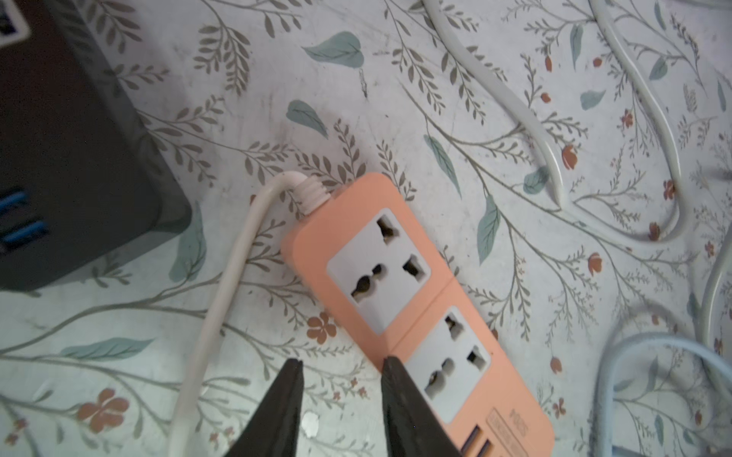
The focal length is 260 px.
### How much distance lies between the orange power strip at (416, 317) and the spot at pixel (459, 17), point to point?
6.3in.

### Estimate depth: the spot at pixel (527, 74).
6.3in.

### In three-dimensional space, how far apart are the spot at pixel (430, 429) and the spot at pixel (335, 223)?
2.4in.

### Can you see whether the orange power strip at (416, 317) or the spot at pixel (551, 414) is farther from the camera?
The spot at pixel (551, 414).

